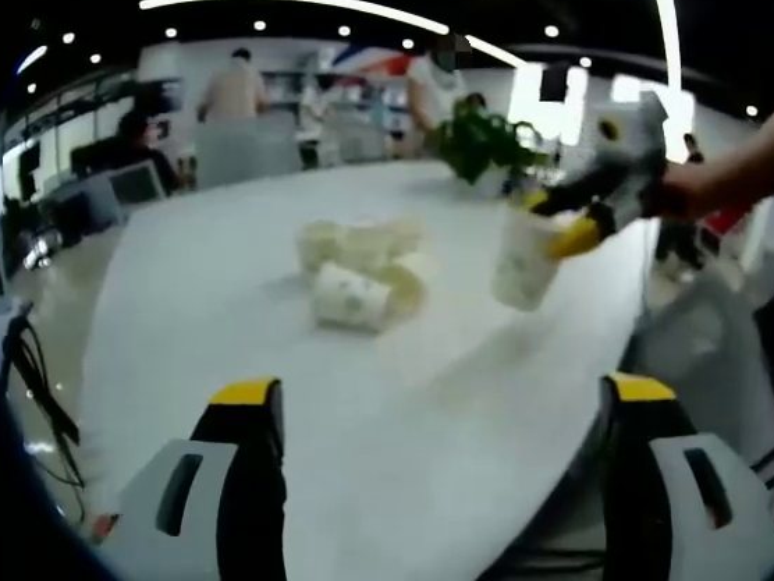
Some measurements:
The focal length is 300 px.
### In the real world, how wide is the paper cup seen at (350, 298)?
about 2.4 in

